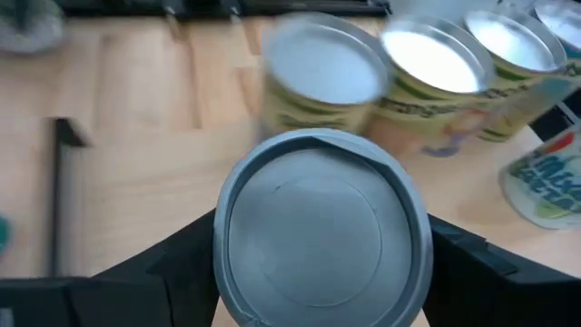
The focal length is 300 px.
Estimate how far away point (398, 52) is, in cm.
17.2
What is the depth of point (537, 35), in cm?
20.7
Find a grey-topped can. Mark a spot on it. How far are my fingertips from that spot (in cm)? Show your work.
Where the fingertips would meet: pixel (316, 216), depth: about 10.9 cm
Grey-topped can: pixel (323, 237), depth: about 9.2 cm
Forward = object depth - fingertip depth = 9.2 - 10.9 = -1.7 cm
Right of the fingertips: about 0.1 cm
Down from the fingertips: about 0.4 cm
Total distance = sqrt(forward^2 + right^2 + down^2) = sqrt((-1.7)^2 + 0.1^2 + 0.4^2) = 1.7 cm
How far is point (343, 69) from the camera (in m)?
0.162
